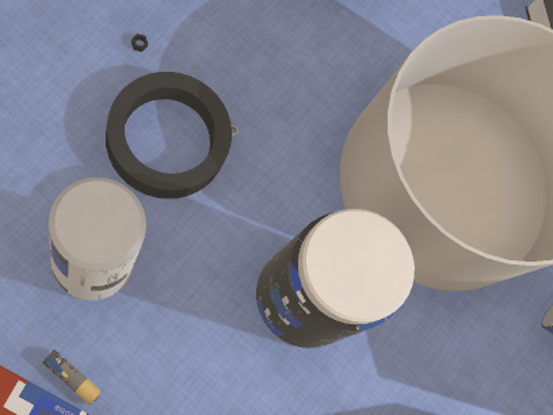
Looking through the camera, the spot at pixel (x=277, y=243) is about 69 cm away.
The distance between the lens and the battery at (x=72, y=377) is 60 cm.
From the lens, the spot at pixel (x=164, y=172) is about 66 cm away.
